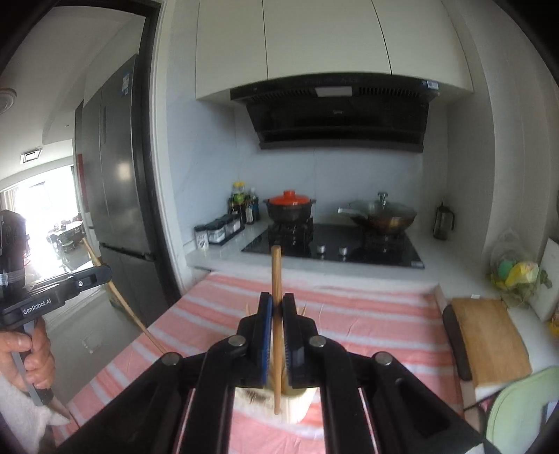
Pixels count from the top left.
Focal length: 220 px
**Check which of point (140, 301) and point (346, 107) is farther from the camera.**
Point (140, 301)

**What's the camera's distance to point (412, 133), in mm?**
Roughly 775 mm

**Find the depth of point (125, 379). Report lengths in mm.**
Roughly 353 mm

